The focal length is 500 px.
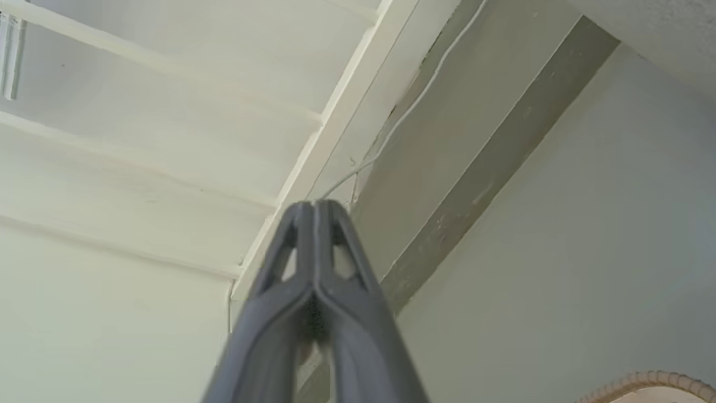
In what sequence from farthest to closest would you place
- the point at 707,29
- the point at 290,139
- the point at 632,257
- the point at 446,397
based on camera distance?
1. the point at 290,139
2. the point at 446,397
3. the point at 632,257
4. the point at 707,29

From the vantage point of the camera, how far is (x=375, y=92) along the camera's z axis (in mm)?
1000

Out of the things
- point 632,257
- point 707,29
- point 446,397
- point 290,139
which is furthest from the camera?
point 290,139

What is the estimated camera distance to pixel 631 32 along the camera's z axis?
1.008ft

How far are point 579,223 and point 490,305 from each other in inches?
6.66

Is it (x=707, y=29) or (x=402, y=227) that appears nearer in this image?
(x=707, y=29)

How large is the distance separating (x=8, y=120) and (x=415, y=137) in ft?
2.189

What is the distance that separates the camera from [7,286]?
820mm

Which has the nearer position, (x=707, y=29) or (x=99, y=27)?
(x=707, y=29)

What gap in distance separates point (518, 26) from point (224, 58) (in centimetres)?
53.3

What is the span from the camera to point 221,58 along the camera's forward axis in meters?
0.935

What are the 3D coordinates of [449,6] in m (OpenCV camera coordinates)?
(0.166, -0.355, 0.913)

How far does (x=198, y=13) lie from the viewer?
0.875m

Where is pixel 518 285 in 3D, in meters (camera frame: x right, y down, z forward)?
(0.207, 0.109, 0.681)

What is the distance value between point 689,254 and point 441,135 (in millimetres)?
389

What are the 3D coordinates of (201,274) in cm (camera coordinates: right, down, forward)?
(-31.6, 14.8, 98.3)

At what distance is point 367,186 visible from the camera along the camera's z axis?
100.1cm

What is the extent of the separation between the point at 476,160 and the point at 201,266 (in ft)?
1.811

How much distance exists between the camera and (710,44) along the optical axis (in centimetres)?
23.1

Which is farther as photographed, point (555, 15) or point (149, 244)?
point (149, 244)

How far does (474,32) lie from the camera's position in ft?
2.670

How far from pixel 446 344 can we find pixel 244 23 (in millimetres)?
658

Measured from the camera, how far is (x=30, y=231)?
84.2 cm
